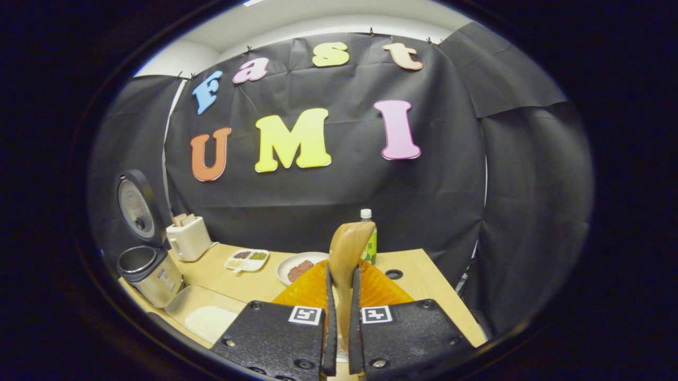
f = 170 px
The camera's distance to the point at (202, 256) is greater than its distance to the point at (416, 281) by 141 millimeters.
Checking the point at (262, 184) against the point at (406, 108), the one with less depth is the point at (406, 108).
Measured from the camera, the point at (333, 138) is 648 millimeters away.
The point at (381, 134) lies at roughly 602 millimeters from the camera.
The scene depth at the point at (206, 252) is 535 millimeters.
A string stretched from the point at (206, 252) to the point at (202, 256) would measure 45 millimeters.
The point at (333, 138) and the point at (406, 108) are 335 millimeters apart.
